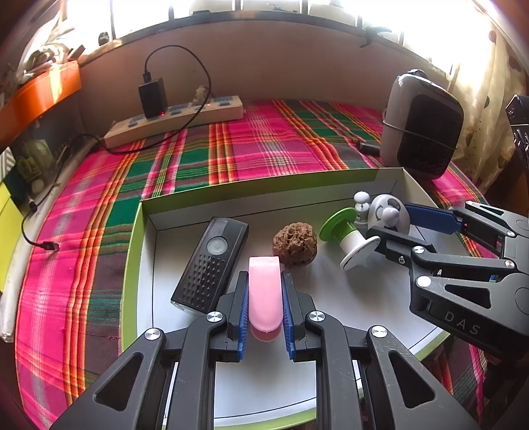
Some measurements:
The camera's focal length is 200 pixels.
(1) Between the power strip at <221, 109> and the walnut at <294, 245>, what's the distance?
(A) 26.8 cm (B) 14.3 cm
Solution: (A) 26.8 cm
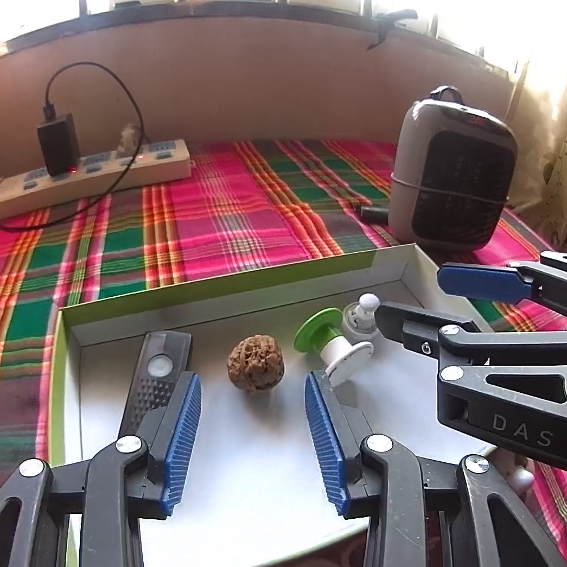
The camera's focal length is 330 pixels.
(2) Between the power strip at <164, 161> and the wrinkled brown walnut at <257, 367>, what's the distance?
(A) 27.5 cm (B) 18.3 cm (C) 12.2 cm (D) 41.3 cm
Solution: (A) 27.5 cm
